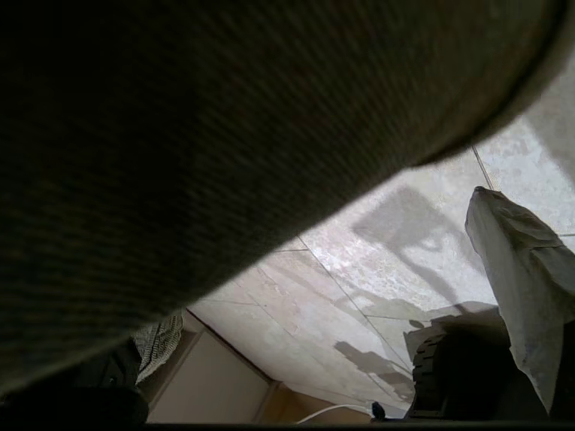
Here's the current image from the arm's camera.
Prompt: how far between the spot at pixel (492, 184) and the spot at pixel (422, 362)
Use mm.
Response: ~357 mm

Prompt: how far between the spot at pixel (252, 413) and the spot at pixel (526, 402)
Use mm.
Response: ~1113 mm

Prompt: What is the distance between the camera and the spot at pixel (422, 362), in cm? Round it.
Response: I'd estimate 63 cm.

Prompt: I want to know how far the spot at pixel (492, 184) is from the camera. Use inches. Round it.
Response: The depth is 16 in.

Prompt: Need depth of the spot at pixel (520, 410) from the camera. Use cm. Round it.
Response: Depth: 53 cm.

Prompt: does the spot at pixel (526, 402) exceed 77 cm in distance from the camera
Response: No

